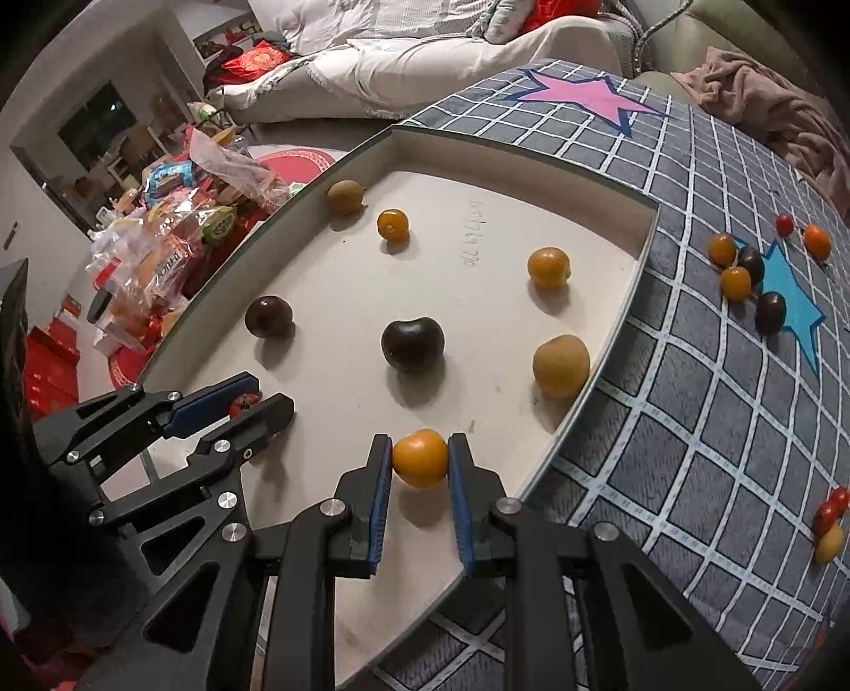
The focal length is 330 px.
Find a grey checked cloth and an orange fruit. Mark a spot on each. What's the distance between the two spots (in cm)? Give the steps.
Grey checked cloth: pixel (691, 372), depth ≈ 12.3 cm
Orange fruit: pixel (421, 458), depth ≈ 10.9 cm
Offset across the image ≈ 14.1 cm
Depth offset = 12.3 - 10.9 = 1.4 cm
Straight-line distance = sqrt(offset across the image^2 + depth offset^2) = sqrt(14.1^2 + 1.4^2) = 14.2 cm
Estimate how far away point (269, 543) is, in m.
0.067
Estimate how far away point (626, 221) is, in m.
0.150
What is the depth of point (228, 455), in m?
0.105
